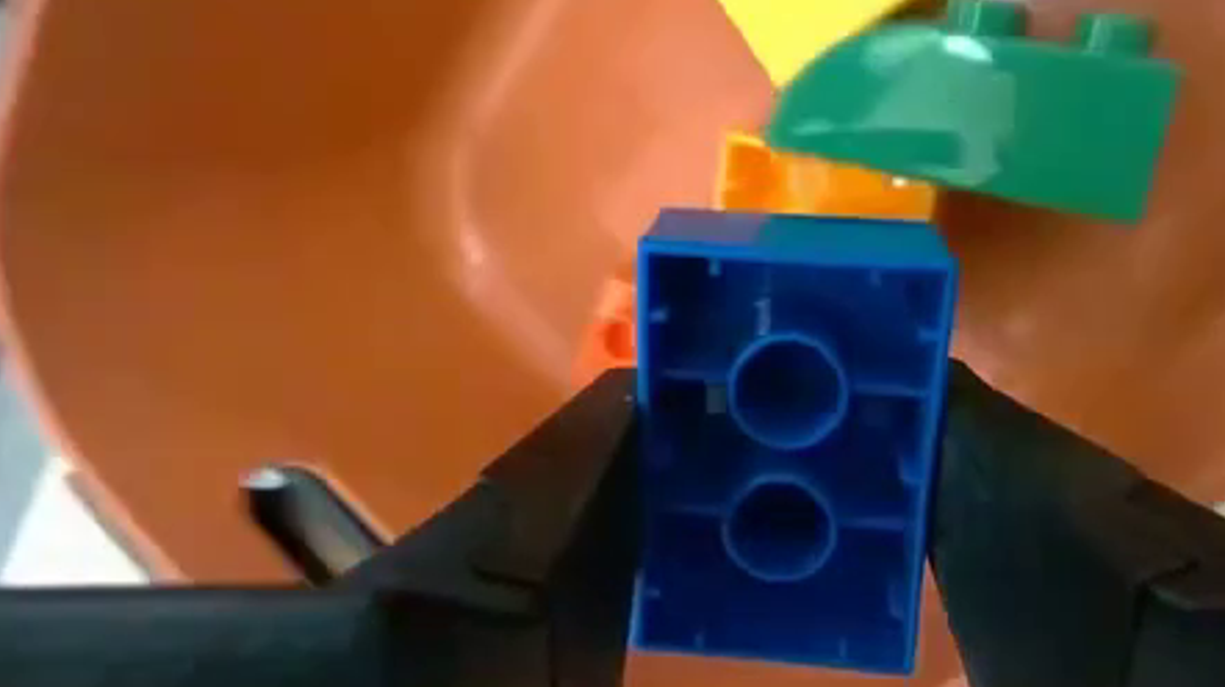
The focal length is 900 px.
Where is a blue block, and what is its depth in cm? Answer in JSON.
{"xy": [785, 436], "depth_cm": 9.1}
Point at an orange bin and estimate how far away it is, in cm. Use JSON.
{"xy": [322, 137], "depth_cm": 15.4}
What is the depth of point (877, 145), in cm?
11.2
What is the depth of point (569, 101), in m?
0.16
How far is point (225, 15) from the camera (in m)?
0.12
